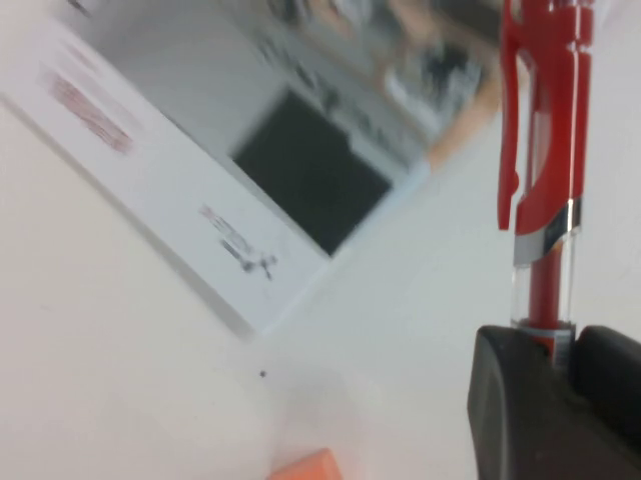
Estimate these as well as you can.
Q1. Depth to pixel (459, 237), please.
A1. 0.332 m

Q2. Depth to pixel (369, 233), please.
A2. 0.337 m

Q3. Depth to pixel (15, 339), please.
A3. 0.367 m

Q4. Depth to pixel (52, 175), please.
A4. 0.373 m

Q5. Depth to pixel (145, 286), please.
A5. 0.357 m

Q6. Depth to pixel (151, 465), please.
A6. 0.345 m

